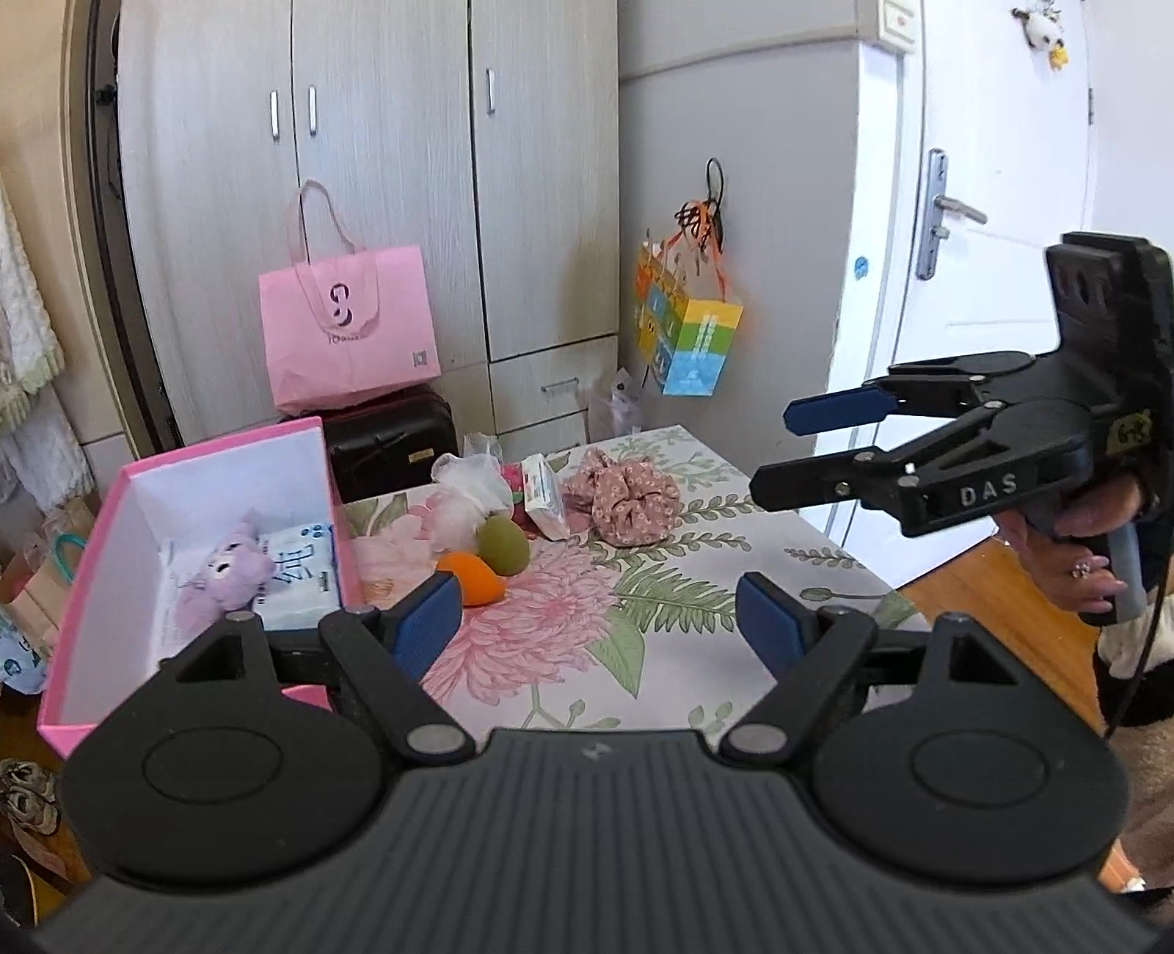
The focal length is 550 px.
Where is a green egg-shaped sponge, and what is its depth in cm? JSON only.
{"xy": [503, 544], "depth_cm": 42.3}
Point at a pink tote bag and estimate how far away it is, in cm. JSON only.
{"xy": [348, 326], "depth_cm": 89.8}
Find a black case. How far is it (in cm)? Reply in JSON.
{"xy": [385, 445], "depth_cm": 92.0}
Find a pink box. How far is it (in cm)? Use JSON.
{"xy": [185, 498], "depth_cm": 39.5}
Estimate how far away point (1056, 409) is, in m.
0.144
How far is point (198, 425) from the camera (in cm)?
91.1
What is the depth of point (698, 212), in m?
0.909
